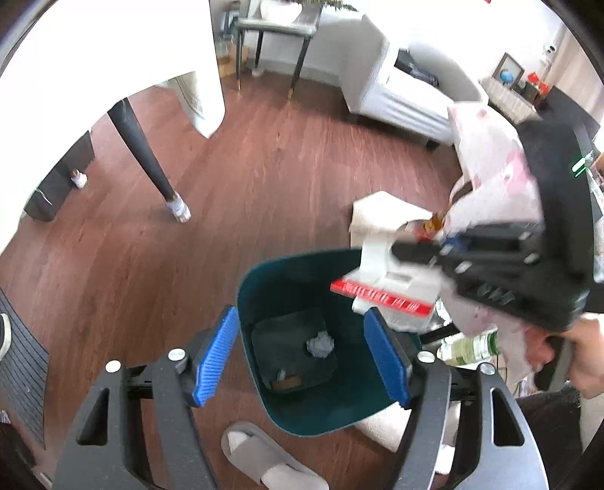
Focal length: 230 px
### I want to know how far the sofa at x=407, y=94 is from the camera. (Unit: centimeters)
80.7cm

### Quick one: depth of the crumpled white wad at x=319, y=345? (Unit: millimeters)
492mm

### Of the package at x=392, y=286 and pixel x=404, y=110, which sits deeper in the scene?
pixel x=404, y=110

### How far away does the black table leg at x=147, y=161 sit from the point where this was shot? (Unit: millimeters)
381mm

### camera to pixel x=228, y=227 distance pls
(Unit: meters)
0.629m

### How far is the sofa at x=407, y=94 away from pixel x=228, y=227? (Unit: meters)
0.965m

